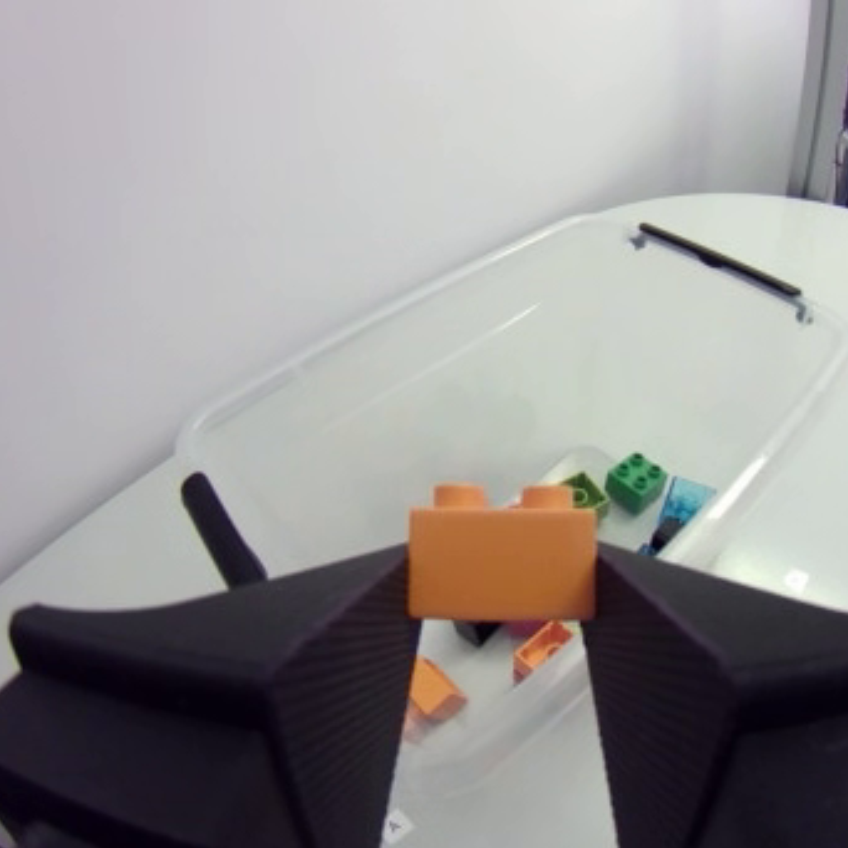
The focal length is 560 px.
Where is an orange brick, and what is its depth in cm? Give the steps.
Pixel: (499, 559)
Edges: (410, 552), (593, 552)
Apparent size = 593 - 410 = 183 px
Physical size ~ 3.2 cm
Depth = focal length * physical size / apparent size = 560 * 3.2 / 183 = 9.8 cm
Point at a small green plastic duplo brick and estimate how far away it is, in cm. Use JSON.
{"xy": [636, 482], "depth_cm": 37.0}
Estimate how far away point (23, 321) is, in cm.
31.3
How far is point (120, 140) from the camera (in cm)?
31.5
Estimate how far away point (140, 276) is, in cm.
37.9
